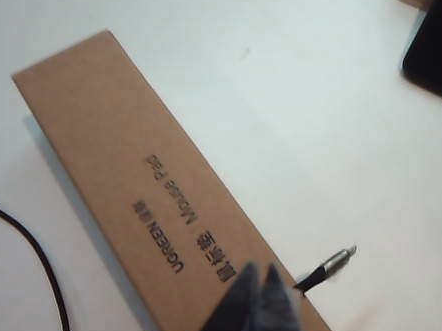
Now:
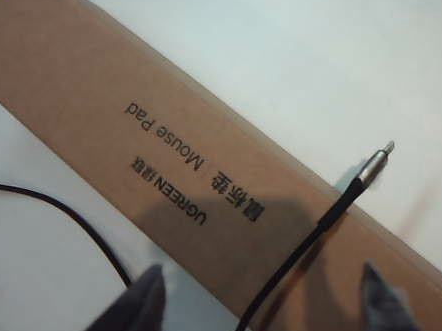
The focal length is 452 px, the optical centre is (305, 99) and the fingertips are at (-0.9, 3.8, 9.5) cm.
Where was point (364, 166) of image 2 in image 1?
[330, 259]
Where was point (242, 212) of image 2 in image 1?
[216, 271]
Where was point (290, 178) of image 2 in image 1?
[265, 252]
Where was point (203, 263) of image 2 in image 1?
[167, 308]
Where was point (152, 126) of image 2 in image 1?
[163, 178]
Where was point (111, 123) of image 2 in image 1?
[129, 166]
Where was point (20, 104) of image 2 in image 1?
[56, 130]
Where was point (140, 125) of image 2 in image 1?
[153, 174]
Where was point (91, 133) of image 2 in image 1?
[109, 169]
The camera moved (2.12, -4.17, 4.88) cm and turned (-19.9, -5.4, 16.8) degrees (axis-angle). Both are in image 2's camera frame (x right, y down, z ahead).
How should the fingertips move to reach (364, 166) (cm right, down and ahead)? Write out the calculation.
In image 1: (330, 259)
Lens distortion: small
Corrected for the turn = (330, 259) rotated by (19.9, 5.4, -16.8) degrees = (391, 79)
Parallax in y = 79 − 166 = -87 px
Pixels from centre = 79 − 99 = -20 px
Depth = (focal length × move down − pixels from centre × move ahead) / parallax = (452 × (-4.17) − (-20) × 4.88) / (-87) = (-1884.84 − (-97.6)) / (-87) = -1787.24 / (-87) = 20.5 cm
Right of the camera = (x − centre x) × depth / focal length = (364 − 305) × 20.5 / 452 = 2.7 cm
Down from the camera = (y − centre y) × depth / focal length = (166 − 99) × 20.5 / 452 = 3.0 cm
Offset = (right, down, depth) − fingertips = (2.7, 3.0, 20.5) − (-0.9, 3.8, 9.5) = (3.6, -0.8, 11.0) cm
Is that point where the fingertips would close? no
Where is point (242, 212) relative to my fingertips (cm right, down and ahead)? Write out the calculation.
In image 1: (216, 271)
Lens distortion: small
Corrected for the turn = (216, 271) rotated by (19.9, 5.4, -16.8) degrees = (291, 118)
Parallax in y = 118 − 212 = -94 px
Pixels from centre = 118 − 99 = 19 px
Depth = (focal length × move down − pixels from centre × move ahead) / parallax = (452 × (-4.17) − 19 × 4.88) / (-94) = (-1884.84 − 92.72) / (-94) = -1977.56 / (-94) = 21.0 cm
Right of the camera = (x − centre x) × depth / focal length = (242 − 305) × 21.0 / 452 = -2.9 cm
Down from the camera = (y − centre y) × depth / focal length = (212 − 99) × 21.0 / 452 = 5.2 cm
Offset = (right, down, depth) − fingertips = (-2.9, 5.2, 21.0) − (-0.9, 3.8, 9.5) = (-2.0, 1.4, 11.5) cm
Is that point where the fingertips would close? no
